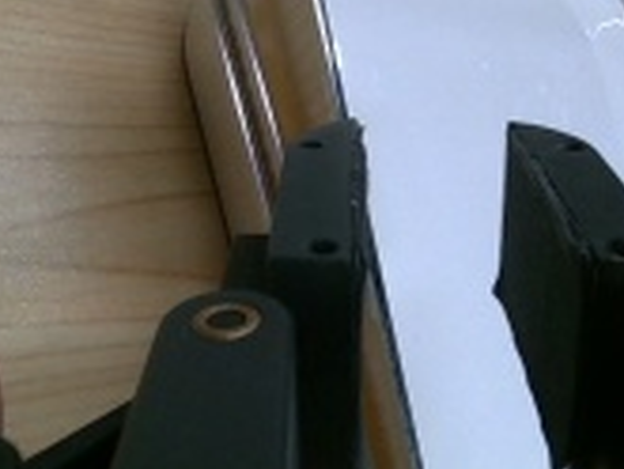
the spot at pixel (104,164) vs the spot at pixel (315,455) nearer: The spot at pixel (315,455).
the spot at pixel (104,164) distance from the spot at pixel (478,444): 8.0 centimetres.
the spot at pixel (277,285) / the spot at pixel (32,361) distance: 5.4 centimetres.
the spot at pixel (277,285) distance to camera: 7.4 centimetres.
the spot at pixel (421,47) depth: 17.2 centimetres.
